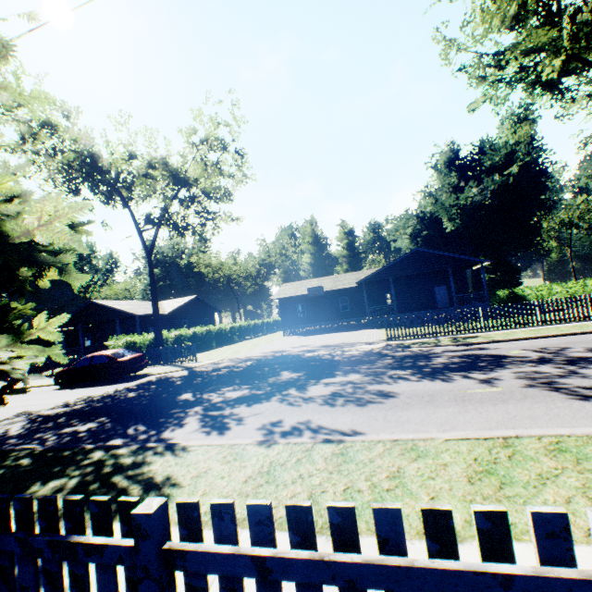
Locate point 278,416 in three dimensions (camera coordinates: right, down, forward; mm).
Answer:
(-380, 2679, 6570)

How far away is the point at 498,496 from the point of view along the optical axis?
2943mm

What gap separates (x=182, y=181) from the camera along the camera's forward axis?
22766 mm

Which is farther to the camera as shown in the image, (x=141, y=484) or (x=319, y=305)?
(x=319, y=305)

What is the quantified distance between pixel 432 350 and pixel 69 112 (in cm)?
2525

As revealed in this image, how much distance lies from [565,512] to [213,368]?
51.4 ft

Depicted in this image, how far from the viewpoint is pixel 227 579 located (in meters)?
1.42

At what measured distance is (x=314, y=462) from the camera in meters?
4.12

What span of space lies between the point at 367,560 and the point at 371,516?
80.0 inches

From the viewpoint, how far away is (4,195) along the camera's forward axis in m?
3.82

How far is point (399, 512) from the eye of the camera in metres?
1.23

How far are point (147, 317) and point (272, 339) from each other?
52.6ft

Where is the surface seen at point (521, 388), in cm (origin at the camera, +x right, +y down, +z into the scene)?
(473, 195, 621)

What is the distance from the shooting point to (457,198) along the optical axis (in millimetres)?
41906

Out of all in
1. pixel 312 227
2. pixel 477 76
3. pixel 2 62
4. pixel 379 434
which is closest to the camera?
pixel 2 62

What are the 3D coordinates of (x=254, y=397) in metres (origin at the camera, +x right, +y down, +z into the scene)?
(-1.18, 2.91, 8.50)

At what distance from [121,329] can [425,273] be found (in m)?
35.3

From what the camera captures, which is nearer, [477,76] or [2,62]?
[2,62]

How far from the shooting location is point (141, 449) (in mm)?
5484

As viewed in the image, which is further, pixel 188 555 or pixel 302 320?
pixel 302 320

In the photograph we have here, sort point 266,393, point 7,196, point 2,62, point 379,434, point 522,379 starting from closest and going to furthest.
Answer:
point 2,62 → point 7,196 → point 379,434 → point 522,379 → point 266,393

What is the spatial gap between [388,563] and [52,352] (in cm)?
483

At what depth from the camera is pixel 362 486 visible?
11.2 feet
